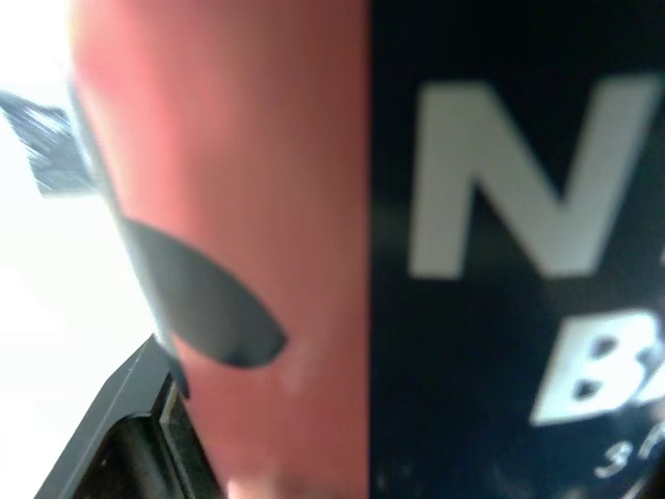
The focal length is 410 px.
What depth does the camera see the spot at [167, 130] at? 4.0 cm.
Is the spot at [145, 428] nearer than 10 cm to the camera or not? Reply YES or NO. YES.
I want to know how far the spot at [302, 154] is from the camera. 3.9 cm.
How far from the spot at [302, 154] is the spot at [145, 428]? 5.2 cm.
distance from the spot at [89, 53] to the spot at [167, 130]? 1.0 cm.
